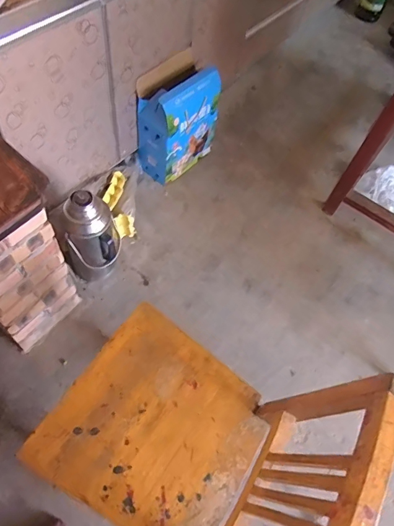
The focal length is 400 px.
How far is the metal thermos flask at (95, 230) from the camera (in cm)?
127.1
